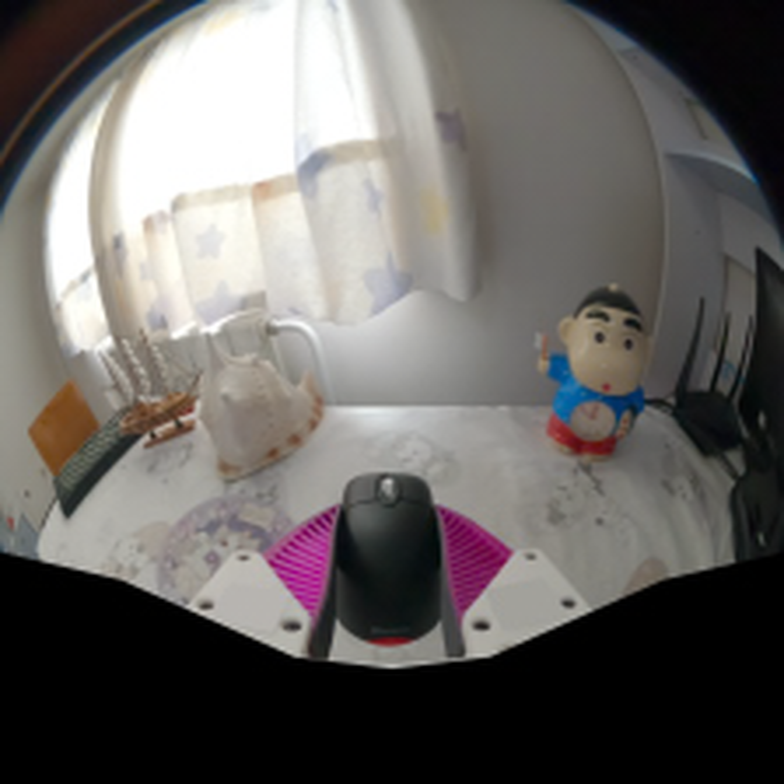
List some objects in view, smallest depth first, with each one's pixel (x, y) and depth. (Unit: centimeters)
cartoon boy figurine: [600, 400]; 31.2 cm
large conch seashell: [253, 418]; 38.4 cm
wooden model sailing ship: [159, 411]; 44.1 cm

